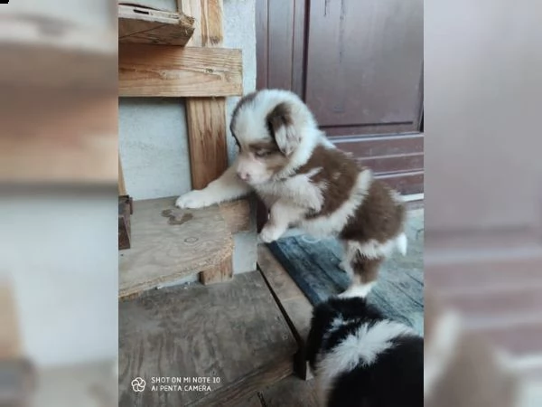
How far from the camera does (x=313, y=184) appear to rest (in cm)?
66

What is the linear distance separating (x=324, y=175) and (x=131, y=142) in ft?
1.21

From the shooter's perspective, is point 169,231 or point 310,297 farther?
point 310,297

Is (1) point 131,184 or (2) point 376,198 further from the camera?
(2) point 376,198

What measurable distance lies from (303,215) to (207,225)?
24cm

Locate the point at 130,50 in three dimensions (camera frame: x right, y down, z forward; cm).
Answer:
(-20, -21, 46)

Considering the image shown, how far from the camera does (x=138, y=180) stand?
0.47m

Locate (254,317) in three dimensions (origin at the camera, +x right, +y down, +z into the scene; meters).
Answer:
(-0.03, 0.20, 0.57)

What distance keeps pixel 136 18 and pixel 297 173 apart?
404 millimetres

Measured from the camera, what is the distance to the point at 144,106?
48cm

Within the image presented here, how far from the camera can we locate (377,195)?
70cm

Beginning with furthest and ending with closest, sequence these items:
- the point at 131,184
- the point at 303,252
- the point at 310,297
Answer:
1. the point at 303,252
2. the point at 310,297
3. the point at 131,184

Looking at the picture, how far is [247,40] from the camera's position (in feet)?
2.07

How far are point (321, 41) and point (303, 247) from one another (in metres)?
0.50

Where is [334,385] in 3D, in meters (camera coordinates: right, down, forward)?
(0.09, 0.25, 0.45)

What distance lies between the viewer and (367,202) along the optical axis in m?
0.69

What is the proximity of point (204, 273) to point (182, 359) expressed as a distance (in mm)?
216

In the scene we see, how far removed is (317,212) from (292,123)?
0.19m

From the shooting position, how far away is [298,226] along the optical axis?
72 cm

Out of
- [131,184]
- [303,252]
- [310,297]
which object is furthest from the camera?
[303,252]

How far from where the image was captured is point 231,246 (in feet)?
1.51

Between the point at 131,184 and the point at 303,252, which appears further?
the point at 303,252

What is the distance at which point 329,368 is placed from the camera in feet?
1.55
